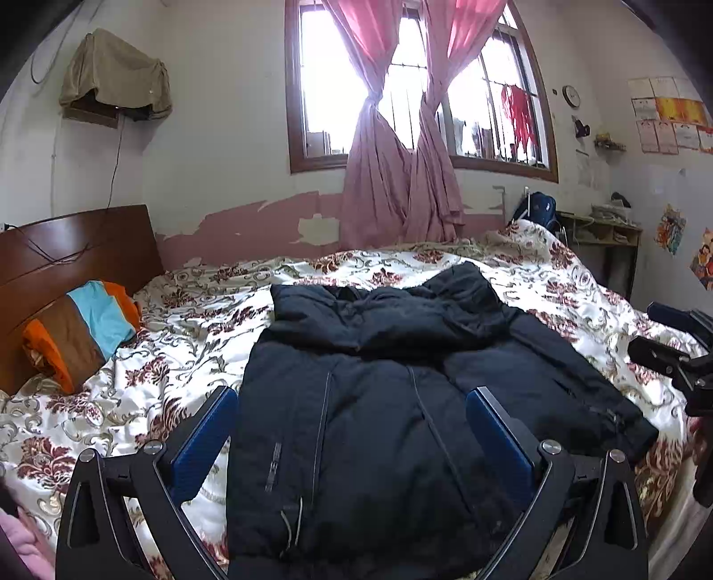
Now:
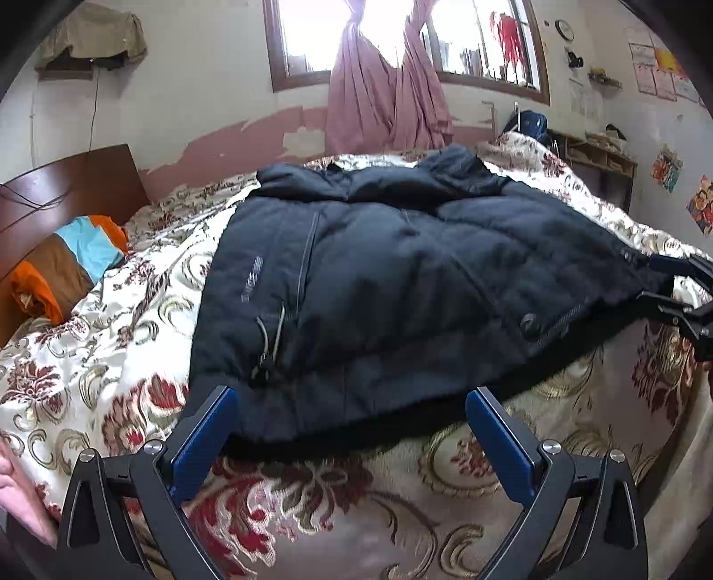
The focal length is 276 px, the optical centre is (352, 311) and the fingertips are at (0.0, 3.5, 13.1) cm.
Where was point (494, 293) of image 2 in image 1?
[474, 500]
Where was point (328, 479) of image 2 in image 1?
out of view
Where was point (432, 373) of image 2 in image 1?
[413, 564]
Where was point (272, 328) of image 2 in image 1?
[293, 520]
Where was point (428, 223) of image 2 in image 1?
[433, 389]
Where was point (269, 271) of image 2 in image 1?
[287, 459]
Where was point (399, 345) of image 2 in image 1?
[392, 547]
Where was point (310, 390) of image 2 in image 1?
[323, 570]
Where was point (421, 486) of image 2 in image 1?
out of view
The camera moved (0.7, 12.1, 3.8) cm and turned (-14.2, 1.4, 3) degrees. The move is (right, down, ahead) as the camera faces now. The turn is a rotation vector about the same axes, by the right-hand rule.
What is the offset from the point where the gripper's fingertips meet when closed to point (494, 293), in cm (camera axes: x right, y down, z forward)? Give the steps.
In image 1: (474, 500)
Lens distortion: too large to triangulate
Depth ≈ 17.6 cm
Right of the camera ≈ 10.1 cm
Down from the camera ≈ -1.3 cm
From the fingertips = (right, down, depth) − fingertips = (10.1, -1.3, 17.6) − (0.0, 3.5, 13.1) = (10.1, -4.8, 4.5) cm
Between the fingers? no
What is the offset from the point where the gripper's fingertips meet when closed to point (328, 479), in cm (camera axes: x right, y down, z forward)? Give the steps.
In image 1: out of view, so can't triangulate
Depth ≈ 13.7 cm
Right of the camera ≈ -1.4 cm
Down from the camera ≈ 9.7 cm
From the fingertips = (right, down, depth) − fingertips = (-1.4, 9.7, 13.7) − (0.0, 3.5, 13.1) = (-1.4, 6.2, 0.6) cm
Between the fingers? no
